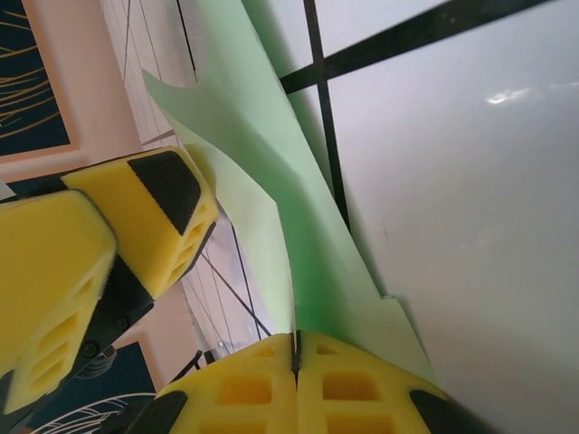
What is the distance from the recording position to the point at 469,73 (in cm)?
4.1

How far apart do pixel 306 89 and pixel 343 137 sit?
0.015m

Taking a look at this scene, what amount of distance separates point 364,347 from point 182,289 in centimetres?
69.1

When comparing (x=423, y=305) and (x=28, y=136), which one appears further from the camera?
(x=28, y=136)

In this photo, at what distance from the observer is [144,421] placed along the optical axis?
5.6 centimetres

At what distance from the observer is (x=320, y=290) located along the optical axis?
3.65 inches

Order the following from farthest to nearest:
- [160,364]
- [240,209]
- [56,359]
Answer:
[160,364]
[240,209]
[56,359]

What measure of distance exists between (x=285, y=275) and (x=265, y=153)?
0.036 m

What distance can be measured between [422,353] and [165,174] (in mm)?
85

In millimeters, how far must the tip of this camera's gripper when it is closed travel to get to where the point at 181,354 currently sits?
740

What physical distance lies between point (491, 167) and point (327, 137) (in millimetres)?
36

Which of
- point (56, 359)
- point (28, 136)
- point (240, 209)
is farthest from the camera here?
point (28, 136)

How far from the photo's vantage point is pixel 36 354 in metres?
0.079

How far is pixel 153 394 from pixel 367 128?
82.9cm

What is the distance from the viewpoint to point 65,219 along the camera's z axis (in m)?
0.074

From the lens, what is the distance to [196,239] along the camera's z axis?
0.440ft

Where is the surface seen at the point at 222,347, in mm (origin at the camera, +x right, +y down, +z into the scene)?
(-70, 132, 371)

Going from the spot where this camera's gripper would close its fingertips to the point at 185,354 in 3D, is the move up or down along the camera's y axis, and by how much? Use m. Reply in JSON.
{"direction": "down", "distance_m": 0.250}

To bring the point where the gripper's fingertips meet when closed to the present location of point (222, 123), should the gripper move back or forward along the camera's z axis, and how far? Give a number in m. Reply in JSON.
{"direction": "forward", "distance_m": 0.025}

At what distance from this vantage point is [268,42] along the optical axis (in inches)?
3.29

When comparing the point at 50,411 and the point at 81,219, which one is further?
the point at 50,411

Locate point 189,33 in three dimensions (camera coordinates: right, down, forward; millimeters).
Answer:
(-40, -75, 142)

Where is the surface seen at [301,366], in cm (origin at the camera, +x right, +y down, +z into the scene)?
(0.2, 2.9, 7.1)

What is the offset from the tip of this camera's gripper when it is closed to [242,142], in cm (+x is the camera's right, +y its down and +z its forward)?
(-1.6, -5.8, 1.6)

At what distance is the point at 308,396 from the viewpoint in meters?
0.061

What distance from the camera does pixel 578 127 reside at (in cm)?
3.3
